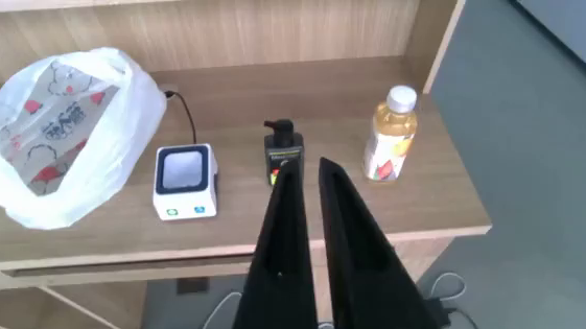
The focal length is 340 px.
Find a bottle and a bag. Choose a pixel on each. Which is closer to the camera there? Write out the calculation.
Bottle: at (396, 120), depth: about 49.9 cm
Bag: at (73, 114), depth: about 64.9 cm
Compare the depths: 49.9 < 64.9
Answer: bottle
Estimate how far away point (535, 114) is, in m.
1.70
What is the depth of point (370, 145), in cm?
56.7
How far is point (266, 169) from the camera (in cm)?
58.8
